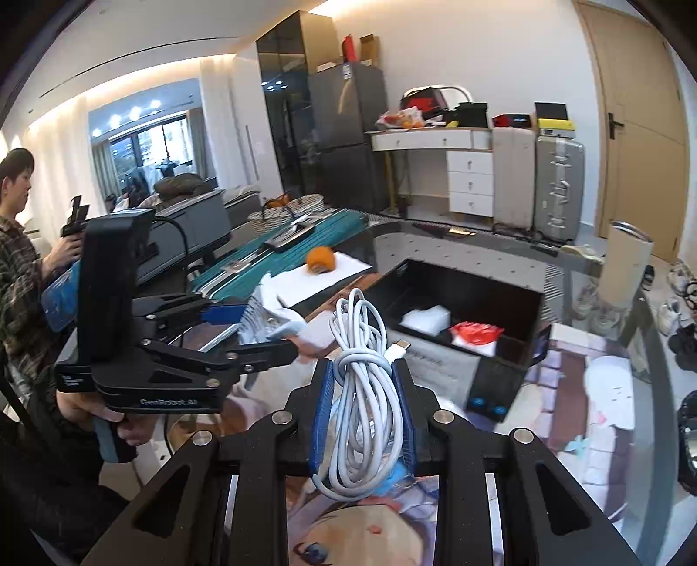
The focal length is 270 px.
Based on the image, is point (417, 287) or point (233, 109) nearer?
point (417, 287)

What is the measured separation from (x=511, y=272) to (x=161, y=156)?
5365mm

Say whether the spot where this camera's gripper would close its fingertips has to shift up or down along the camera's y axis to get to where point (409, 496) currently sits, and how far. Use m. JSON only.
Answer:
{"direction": "down", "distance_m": 0.114}

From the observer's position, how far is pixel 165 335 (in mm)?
170

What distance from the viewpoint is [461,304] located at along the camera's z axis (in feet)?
1.005

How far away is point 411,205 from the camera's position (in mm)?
2376

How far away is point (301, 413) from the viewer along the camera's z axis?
0.084 metres

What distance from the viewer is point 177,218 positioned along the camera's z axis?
576 mm

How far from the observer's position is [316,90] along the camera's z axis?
1828 mm

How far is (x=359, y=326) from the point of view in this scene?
0.421 feet

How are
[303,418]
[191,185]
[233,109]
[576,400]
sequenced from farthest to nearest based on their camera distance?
[233,109], [191,185], [576,400], [303,418]

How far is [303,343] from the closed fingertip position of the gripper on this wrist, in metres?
0.217

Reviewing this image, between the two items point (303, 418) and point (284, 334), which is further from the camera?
point (284, 334)

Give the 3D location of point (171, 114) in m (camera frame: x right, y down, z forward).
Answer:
(-3.328, -3.278, 2.890)

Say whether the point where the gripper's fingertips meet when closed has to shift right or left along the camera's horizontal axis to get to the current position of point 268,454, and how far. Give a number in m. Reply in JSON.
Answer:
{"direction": "left", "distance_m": 0.027}

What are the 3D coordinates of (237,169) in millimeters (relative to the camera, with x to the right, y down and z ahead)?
(-1672, -1793, 3013)

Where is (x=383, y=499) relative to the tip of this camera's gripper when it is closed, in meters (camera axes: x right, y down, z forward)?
(0.016, 0.116, 0.036)

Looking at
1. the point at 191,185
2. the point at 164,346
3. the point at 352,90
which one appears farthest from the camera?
the point at 352,90

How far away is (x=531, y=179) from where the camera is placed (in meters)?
1.347

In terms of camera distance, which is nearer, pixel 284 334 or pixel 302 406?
pixel 302 406

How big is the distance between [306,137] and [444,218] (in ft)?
5.301

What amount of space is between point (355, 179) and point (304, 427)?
238.2cm

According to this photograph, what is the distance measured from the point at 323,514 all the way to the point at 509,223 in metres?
1.956

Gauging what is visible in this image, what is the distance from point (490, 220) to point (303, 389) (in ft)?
6.723

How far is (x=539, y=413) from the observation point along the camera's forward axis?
19.7 cm

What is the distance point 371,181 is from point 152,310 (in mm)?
2211

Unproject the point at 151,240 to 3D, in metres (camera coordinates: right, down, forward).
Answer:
(-0.552, -0.162, 0.529)
